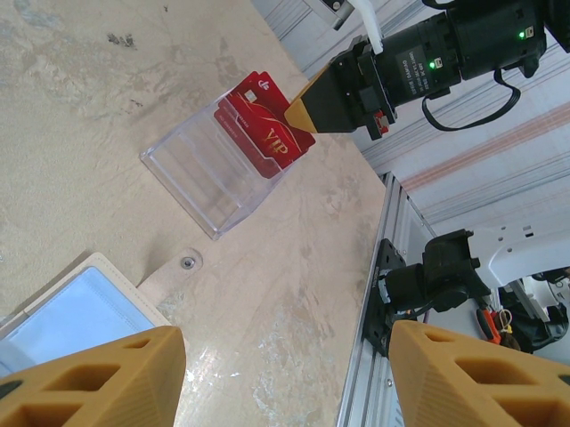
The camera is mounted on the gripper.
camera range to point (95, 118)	29.8 cm
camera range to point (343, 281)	47.7 cm
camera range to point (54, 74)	28.5 cm
